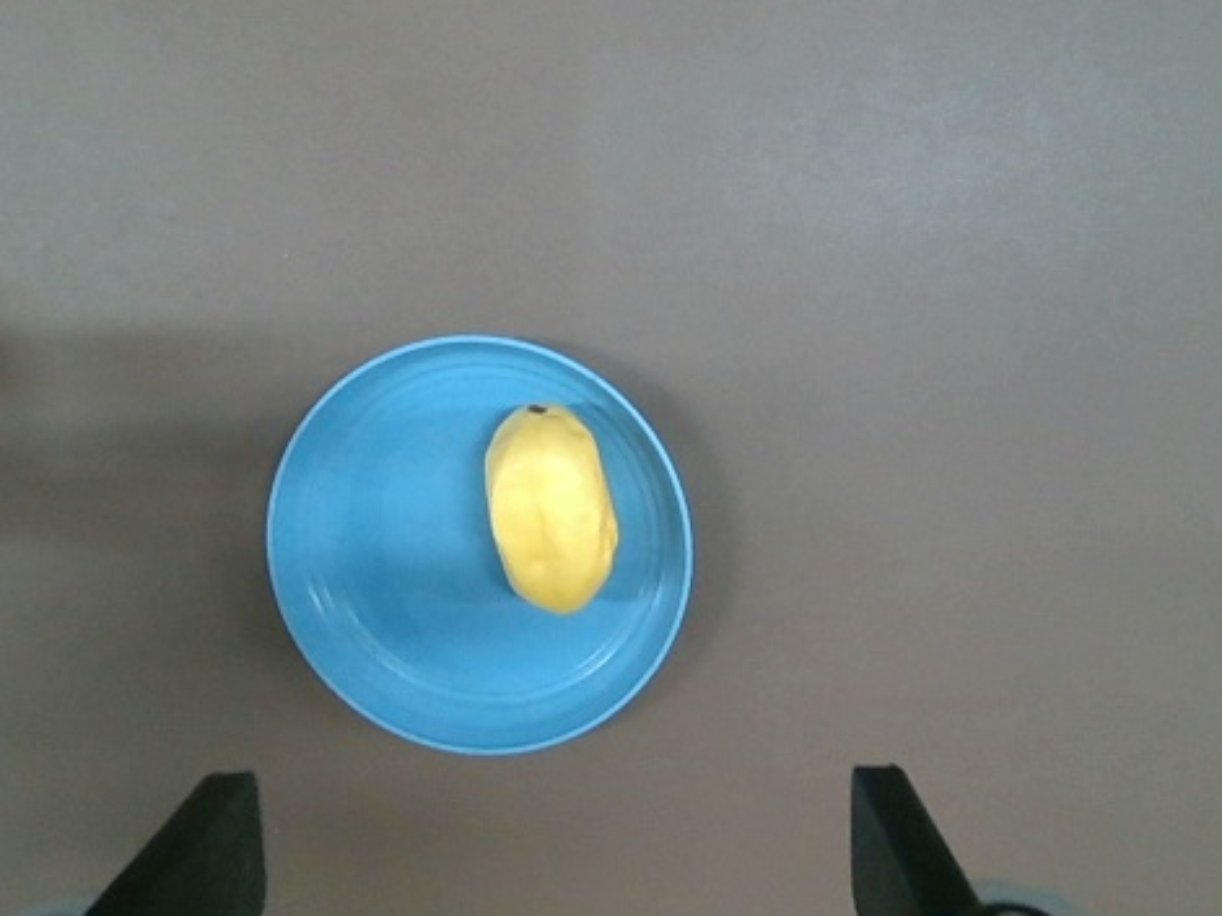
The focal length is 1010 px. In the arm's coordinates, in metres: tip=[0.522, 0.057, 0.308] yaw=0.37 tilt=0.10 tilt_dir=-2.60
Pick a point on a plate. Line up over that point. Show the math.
Plate: pixel (400, 608)
Spot straight below the gripper: (655, 472)
Offset right in the picture ≈ -0.125 m
Offset up in the picture ≈ -0.072 m
Picture right, in the arm's axes = (cos(yaw), sin(yaw)) = (cos(0.37), sin(0.37)) = (0.932, 0.362)
Picture up, in the arm's axes = (-sin(yaw), cos(yaw)) = (-0.362, 0.932)
Move = offset right * picture right + offset up * picture up = -0.125 * (0.932, 0.362) + (-0.072) * (-0.362, 0.932) = (-0.090, -0.112) m
Goal = tip + move = (0.522, 0.057) + (-0.090, -0.112) = (0.432, -0.055) m
Distance to move = sqrt((-0.090)^2 + (-0.112)^2) = 0.144 m
Lined up before moving (within 0.02 m)? 0.144 >= 0.02, so no
